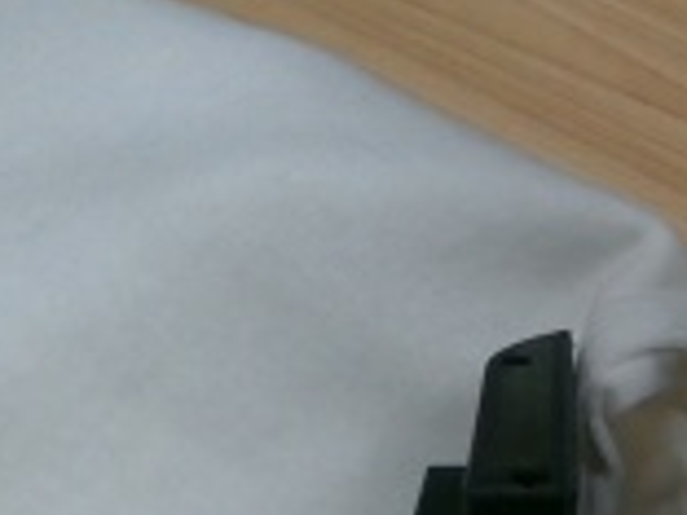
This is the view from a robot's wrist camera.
[request] Could you estimate how far the cloth at pixel x=63, y=420 is from the camera? Answer in inches. Digits only.
[reply] 4.8
